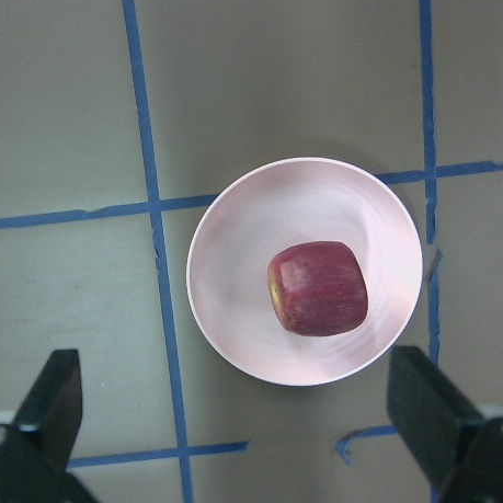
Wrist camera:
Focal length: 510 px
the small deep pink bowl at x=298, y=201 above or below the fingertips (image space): Above.
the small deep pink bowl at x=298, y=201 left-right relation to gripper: Right.
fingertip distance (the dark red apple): 234 millimeters.
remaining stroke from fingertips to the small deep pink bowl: 288 millimeters.
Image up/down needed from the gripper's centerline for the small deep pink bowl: Up.
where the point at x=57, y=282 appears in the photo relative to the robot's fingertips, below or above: Above.
